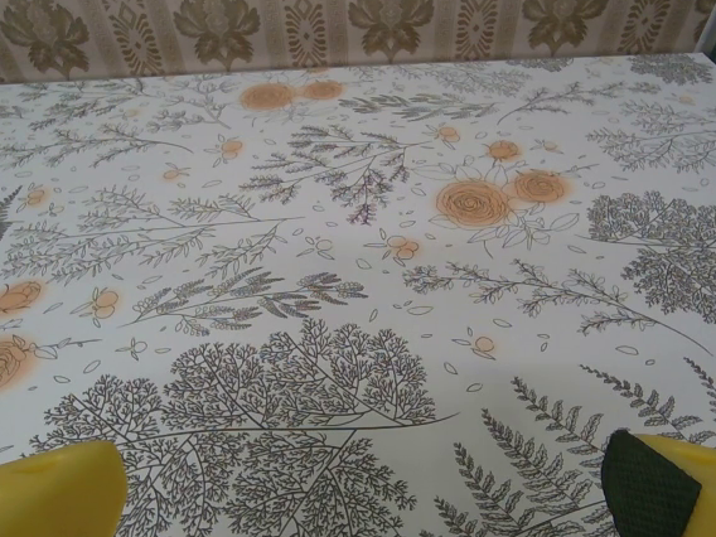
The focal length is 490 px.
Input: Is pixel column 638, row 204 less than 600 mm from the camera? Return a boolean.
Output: True
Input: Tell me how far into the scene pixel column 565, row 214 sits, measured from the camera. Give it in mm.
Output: 264 mm.
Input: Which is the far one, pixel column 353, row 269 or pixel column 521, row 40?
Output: Pixel column 521, row 40.
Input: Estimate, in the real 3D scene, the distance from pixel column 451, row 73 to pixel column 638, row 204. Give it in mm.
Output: 176 mm.
